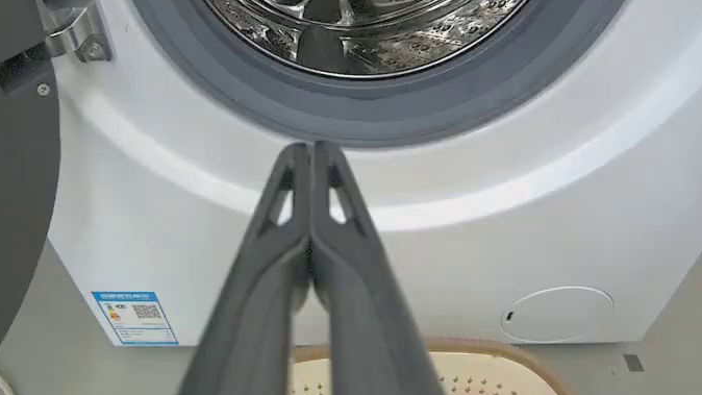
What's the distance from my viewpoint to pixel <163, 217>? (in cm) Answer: 44.9 cm
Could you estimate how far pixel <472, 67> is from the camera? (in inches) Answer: 16.3 in
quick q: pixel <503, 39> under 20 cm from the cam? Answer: no
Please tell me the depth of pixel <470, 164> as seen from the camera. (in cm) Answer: 43.4 cm
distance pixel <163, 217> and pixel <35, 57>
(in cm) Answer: 18.6 cm
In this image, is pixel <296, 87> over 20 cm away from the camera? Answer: yes
